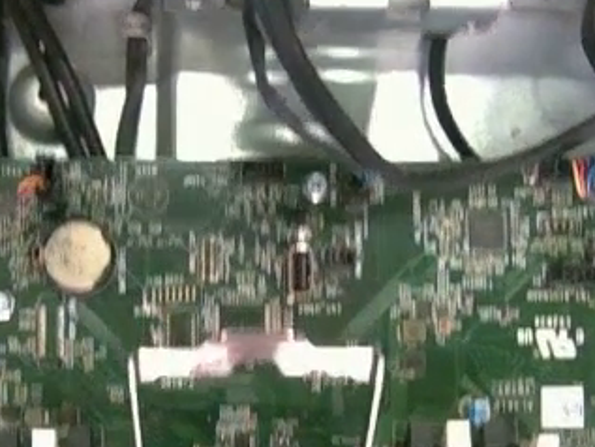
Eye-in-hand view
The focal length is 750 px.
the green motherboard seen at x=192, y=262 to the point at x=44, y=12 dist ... 4 inches
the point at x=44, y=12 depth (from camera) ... 9 inches
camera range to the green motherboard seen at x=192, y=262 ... 9 inches
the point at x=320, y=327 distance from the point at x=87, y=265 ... 3 inches
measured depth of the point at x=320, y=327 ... 9 inches
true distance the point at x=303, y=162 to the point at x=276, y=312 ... 2 inches
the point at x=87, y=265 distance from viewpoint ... 8 inches
